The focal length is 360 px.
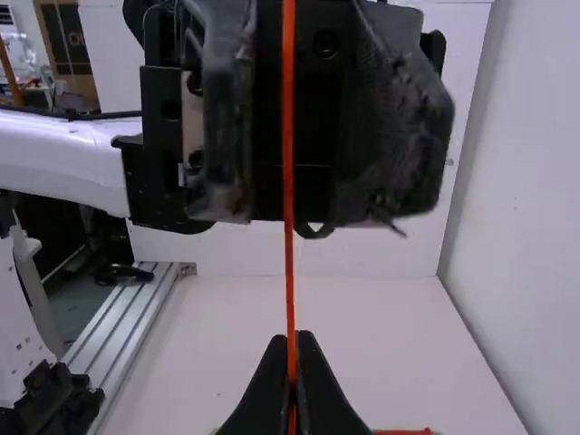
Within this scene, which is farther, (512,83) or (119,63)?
(119,63)

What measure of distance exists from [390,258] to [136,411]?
631 mm

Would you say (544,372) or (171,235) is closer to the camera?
(544,372)

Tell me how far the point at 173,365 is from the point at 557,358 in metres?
0.64

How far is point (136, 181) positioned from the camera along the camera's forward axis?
211mm

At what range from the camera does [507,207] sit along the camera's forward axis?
65.5 cm

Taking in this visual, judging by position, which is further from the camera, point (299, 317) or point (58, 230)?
point (58, 230)

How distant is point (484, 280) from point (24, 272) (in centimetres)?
122.9

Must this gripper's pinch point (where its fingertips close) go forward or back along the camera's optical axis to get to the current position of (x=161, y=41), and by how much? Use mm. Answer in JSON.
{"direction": "forward", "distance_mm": 24}

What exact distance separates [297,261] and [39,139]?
711mm

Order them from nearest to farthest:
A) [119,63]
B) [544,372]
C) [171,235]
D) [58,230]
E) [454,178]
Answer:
[544,372]
[119,63]
[454,178]
[171,235]
[58,230]

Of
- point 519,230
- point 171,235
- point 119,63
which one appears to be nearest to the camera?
point 519,230

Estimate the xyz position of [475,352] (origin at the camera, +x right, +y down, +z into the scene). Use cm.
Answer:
(36.3, 25.7, 69.4)

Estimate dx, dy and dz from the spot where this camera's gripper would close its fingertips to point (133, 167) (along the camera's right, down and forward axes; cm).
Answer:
(-9.3, -6.7, 11.2)

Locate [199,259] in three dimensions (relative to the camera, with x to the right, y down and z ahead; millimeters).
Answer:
(-231, 96, 900)

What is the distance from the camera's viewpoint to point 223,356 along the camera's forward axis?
68.1 centimetres

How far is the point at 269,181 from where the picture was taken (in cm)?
11.5

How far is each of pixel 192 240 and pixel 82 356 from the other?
338 millimetres

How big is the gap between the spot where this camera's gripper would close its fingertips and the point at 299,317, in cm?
70.5

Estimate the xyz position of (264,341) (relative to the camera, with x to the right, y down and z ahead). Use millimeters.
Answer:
(-55, 241, 717)

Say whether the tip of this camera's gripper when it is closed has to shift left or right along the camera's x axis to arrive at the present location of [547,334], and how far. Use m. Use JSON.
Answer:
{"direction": "right", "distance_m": 0.399}

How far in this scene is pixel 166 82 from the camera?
12.1cm

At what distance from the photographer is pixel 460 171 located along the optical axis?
796 mm

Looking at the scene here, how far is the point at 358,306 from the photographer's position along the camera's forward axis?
2.657ft

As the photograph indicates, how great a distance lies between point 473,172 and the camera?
0.78 metres

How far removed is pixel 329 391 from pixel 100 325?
0.77m

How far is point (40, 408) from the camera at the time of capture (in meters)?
0.41
